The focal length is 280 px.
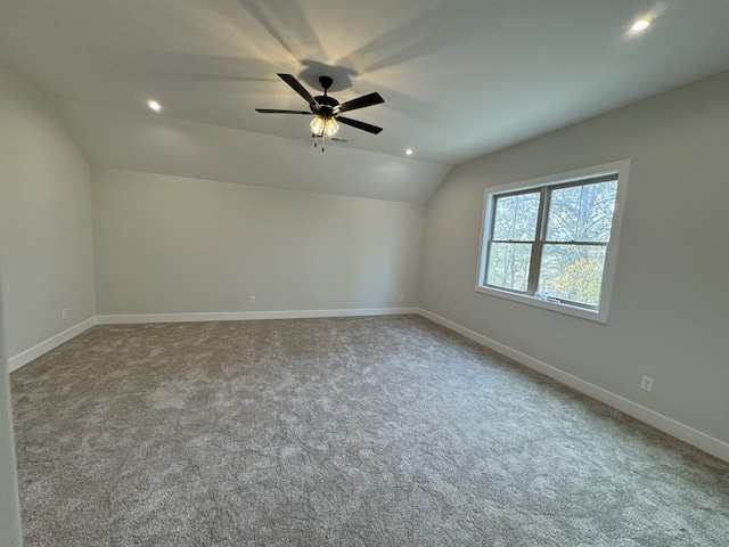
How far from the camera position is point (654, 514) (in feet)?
5.07

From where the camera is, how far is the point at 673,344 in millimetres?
2250

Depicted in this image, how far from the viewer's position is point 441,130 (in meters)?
3.27

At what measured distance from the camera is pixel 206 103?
9.50 ft

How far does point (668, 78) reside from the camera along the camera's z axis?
213 cm

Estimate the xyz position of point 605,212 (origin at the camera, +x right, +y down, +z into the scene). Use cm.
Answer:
(239, -60, 276)

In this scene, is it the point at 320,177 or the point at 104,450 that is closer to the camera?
the point at 104,450

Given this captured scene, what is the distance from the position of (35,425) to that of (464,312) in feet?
15.3

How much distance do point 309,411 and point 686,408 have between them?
9.73ft

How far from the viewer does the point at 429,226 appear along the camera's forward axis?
5.38 m

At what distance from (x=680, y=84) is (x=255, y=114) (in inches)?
151

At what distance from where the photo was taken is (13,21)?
6.24ft

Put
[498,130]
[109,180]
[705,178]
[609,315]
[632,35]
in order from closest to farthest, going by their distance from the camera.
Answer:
[632,35], [705,178], [609,315], [498,130], [109,180]

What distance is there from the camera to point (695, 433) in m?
2.11

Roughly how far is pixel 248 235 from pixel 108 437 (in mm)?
3246

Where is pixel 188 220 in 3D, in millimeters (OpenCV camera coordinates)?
(-2736, -823, 4320)

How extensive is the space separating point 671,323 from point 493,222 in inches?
87.9

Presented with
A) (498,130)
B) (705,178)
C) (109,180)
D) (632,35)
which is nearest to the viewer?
(632,35)

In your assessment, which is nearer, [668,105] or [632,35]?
[632,35]

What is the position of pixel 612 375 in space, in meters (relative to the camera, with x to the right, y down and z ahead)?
(2.32, 0.96, 2.61)

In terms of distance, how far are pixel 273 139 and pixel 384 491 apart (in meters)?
3.97

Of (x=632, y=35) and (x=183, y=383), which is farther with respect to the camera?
(x=183, y=383)

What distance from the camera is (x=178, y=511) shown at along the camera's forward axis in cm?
142
